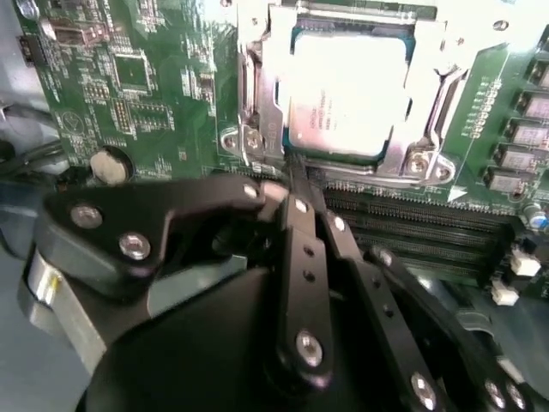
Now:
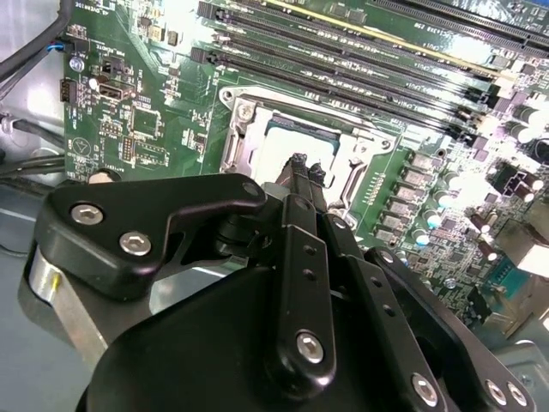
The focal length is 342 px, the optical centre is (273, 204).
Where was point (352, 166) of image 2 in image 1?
[442, 78]
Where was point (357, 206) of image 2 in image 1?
[453, 143]
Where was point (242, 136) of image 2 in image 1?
[259, 64]
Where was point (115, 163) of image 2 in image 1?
[114, 137]
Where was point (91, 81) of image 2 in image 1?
[45, 26]
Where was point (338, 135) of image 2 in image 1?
[411, 27]
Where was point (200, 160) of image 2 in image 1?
[212, 114]
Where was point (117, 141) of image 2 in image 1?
[108, 107]
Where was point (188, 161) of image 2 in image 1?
[198, 118]
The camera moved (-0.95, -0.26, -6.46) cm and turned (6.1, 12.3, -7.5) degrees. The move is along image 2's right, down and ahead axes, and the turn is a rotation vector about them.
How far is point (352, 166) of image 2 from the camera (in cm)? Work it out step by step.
Match in image 1: (442, 78)
Lens distortion: small
Corrected for the turn = (442, 78) rotated by (-6.1, -12.3, 7.5) degrees = (366, 142)
Disparity in y = 142 - 166 = -24 px
Pixels from centre = 142 - 204 = -62 px
Depth = (focal length * move down - pixels from centre * move ahead) / disparity = (342 * (-0.26) - (-62) * (-6.46)) / (-24) = (-88.92 - 400.52) / (-24) = -489.44 / (-24) = 20.4 cm
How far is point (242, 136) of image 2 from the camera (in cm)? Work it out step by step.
Match in image 1: (259, 64)
Lens distortion: small
Corrected for the turn = (259, 64) rotated by (-6.1, -12.3, 7.5) degrees = (202, 96)
Disparity in x = 202 - 242 = -40 px
Pixels from centre = 202 - 273 = -71 px
Depth = (focal length * move right - pixels from centre * move ahead) / disparity = (342 * (-0.95) - (-71) * (-6.46)) / (-40) = (-324.9 - 458.66) / (-40) = -783.56 / (-40) = 19.6 cm
